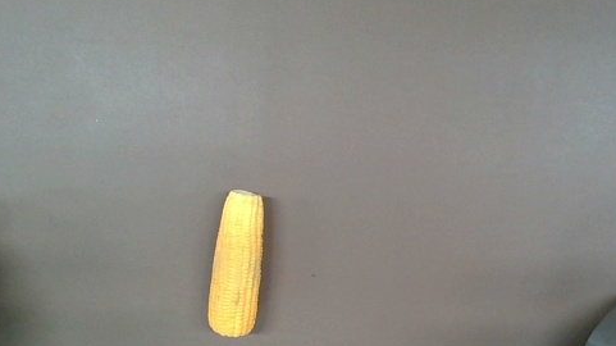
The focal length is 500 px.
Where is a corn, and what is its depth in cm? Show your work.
Pixel: (237, 255)
Endpoints: (230, 336), (244, 191)
Size in pixels = √((244 - 230)² + (336 - 191)²) = 146 px
Actual size ≈ 15.3 cm
Depth = focal length × actual size / size in pixels = 500 × 15.3 / 146 = 52.4 cm
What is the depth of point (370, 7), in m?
0.511
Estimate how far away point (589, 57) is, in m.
0.514
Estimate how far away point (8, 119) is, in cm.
53.4
